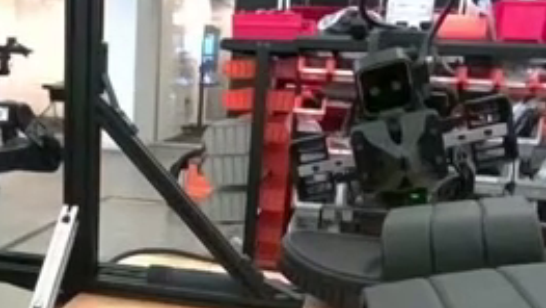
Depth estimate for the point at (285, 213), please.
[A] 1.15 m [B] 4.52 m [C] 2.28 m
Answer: [C] 2.28 m
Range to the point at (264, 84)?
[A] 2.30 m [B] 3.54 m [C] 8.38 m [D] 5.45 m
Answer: [A] 2.30 m
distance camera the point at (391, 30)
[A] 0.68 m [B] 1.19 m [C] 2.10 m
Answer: [A] 0.68 m
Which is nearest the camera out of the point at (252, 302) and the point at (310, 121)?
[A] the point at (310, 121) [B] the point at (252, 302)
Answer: [B] the point at (252, 302)
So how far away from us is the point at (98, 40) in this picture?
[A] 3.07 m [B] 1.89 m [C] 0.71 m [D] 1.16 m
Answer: [C] 0.71 m
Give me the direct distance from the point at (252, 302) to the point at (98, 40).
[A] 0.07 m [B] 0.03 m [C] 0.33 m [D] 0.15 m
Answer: [C] 0.33 m
